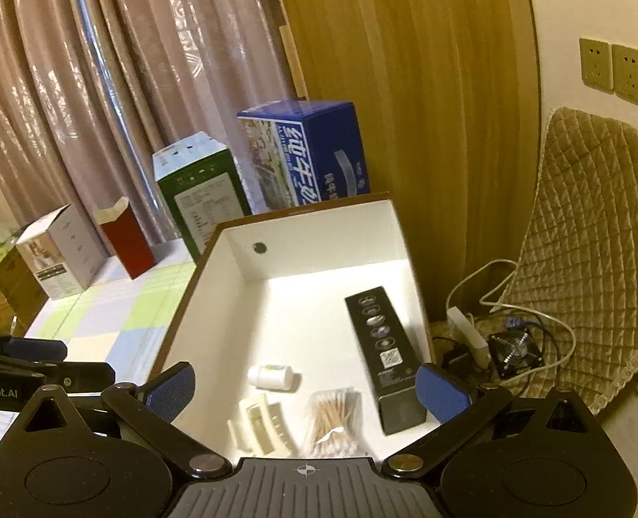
- Figure out whether the spot at 106,110 or the spot at 483,289 is nearer the camera.
1) the spot at 106,110 2) the spot at 483,289
- 2)
- Where along the depth axis is the spot at 293,216, counting from the camera?
1) 84.6 cm 2) 45.6 cm 3) 157.1 cm
- 2)
- What depth does the camera see the spot at 61,162 at?
1) 60.3 cm 2) 128.7 cm 3) 274.6 cm
- 2)
- What's the distance between the spot at 293,216 and the spot at 477,230?
1) 81.9 cm 2) 50.1 cm
- 2)
- Work out which of the spot at 136,409 and the spot at 477,230 is closer to the camera.
1) the spot at 477,230 2) the spot at 136,409
- 2)
- How far off is the spot at 483,289 from the spot at 61,162?
1) 99.8 cm 2) 186.1 cm 3) 347.1 cm
- 2)
- Straight-line distance, the spot at 136,409 to the spot at 106,110?
1) 276.1 cm 2) 92.2 cm 3) 159.5 cm 4) 53.2 cm
- 3)
- Guess how far the spot at 542,225 is from the lens.
1) 36.8 cm 2) 14.4 cm 3) 58.7 cm 4) 23.0 cm
- 3)
